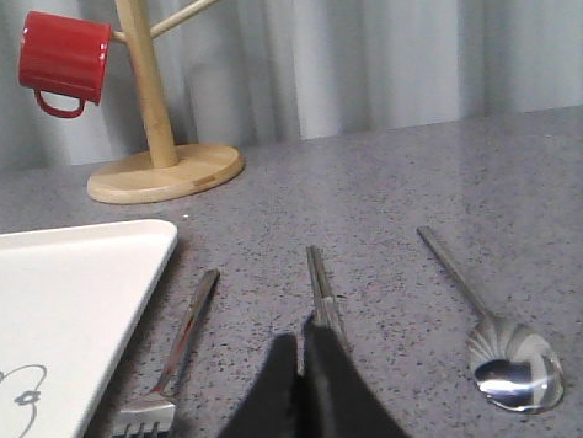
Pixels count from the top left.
Q: I need to know which of the spot at (566, 289) and the spot at (233, 404) is farther from the camera.
A: Ranking the spot at (566, 289) and the spot at (233, 404) by depth, the farther comes out as the spot at (566, 289).
Q: What distance separates the spot at (472, 316) from the spot at (582, 196)?
A: From the spot at (472, 316) to the spot at (582, 196) it is 178 millimetres.
Q: Is the spot at (472, 316) nearer the camera than the spot at (186, 11), or is it the reverse?
A: Checking the spot at (472, 316) against the spot at (186, 11), the one with less depth is the spot at (472, 316).
